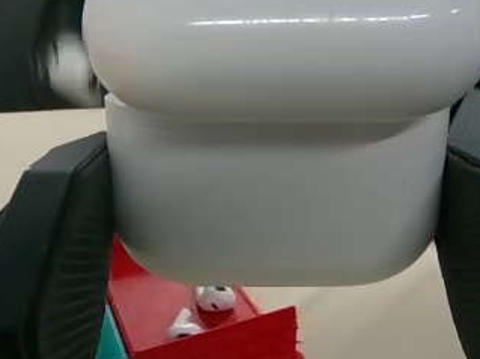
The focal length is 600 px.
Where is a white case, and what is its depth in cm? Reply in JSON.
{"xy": [279, 113], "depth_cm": 7.9}
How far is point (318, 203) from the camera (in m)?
0.09
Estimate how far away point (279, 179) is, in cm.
8.4
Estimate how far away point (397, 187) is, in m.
0.08
